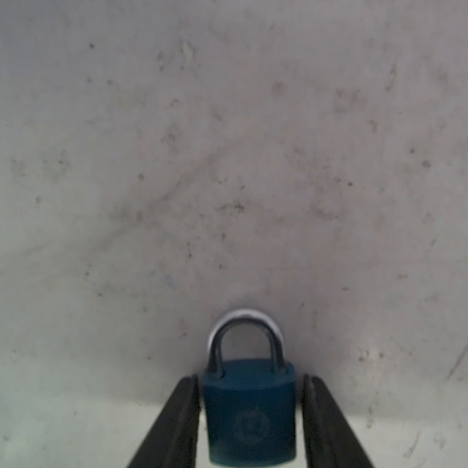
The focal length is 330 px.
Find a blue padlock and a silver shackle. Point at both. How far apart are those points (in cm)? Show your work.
Blue padlock: pixel (249, 388), depth ~ 8.7 cm
Silver shackle: pixel (239, 316), depth ~ 9.2 cm
Gap across the image ~ 1.6 cm
Depth gap = 9.2 - 8.7 = 0.5 cm
Straight-line distance = sqrt(gap across the image**2 + depth gap**2) = sqrt(1.6**2 + 0.5**2) = 1.7 cm
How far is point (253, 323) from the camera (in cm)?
9.2
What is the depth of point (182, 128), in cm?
8.2
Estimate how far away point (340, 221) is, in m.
0.085
